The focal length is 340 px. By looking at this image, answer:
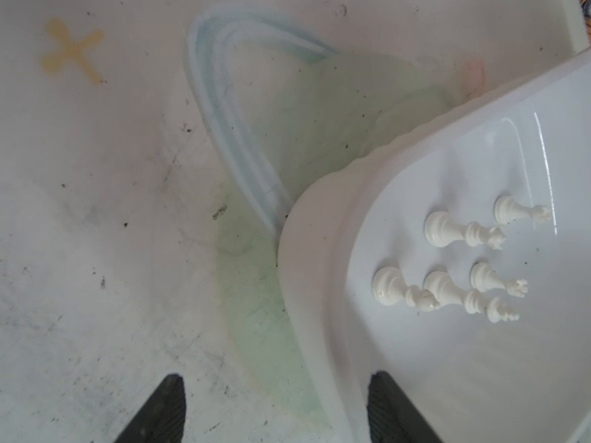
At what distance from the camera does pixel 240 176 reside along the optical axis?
6.00 inches

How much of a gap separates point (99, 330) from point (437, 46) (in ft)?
0.742

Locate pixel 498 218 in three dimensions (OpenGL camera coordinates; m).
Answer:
(0.134, 0.003, -0.233)

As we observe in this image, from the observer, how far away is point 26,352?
120 millimetres

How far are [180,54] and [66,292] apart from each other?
98 mm

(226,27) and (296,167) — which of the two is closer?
(226,27)

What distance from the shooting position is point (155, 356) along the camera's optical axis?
0.141 metres

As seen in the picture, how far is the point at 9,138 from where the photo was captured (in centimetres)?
11.2

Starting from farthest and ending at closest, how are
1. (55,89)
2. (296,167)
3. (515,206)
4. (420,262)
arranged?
(515,206) > (420,262) > (296,167) > (55,89)

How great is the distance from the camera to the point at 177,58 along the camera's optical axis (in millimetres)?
135

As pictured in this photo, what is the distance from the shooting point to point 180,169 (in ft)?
0.457

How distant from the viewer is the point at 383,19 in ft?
0.602

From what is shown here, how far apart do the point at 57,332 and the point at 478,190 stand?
23.5 cm

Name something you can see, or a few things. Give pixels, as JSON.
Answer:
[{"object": "white tub", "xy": [310, 246]}]

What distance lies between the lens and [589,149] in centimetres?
22.6

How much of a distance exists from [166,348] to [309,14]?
0.158 metres

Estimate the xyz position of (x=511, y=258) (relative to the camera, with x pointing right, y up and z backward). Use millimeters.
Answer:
(148, -23, -244)

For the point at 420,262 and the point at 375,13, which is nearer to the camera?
the point at 375,13
